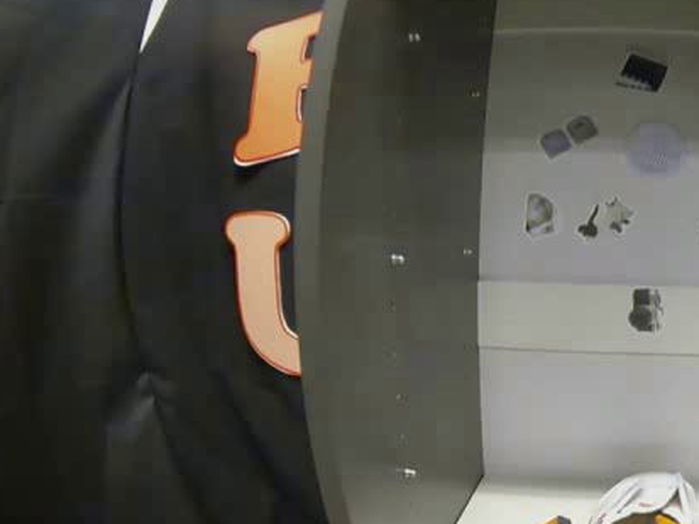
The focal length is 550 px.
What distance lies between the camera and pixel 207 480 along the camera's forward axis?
3.187ft

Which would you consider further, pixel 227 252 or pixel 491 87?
pixel 227 252

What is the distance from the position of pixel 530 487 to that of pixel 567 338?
0.179m

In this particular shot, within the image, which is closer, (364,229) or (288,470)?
(364,229)

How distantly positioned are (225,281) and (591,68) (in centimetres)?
68.0

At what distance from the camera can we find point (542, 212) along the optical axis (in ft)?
1.675

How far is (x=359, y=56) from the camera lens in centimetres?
28.1

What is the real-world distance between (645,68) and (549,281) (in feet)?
0.882

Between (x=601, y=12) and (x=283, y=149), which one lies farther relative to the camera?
(x=283, y=149)

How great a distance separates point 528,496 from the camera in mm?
473

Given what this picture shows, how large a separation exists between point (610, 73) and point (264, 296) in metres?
0.637

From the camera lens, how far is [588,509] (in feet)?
1.401

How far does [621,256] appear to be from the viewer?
47.6 cm

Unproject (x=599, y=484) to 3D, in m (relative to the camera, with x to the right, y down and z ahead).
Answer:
(0.233, 0.261, 0.475)

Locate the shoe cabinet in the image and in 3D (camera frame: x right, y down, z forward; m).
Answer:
(395, 220), at (0.028, -0.029, 0.346)

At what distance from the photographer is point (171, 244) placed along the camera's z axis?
3.251 feet

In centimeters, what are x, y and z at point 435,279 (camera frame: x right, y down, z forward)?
(6.5, 1.5, 41.6)

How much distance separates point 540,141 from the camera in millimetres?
512
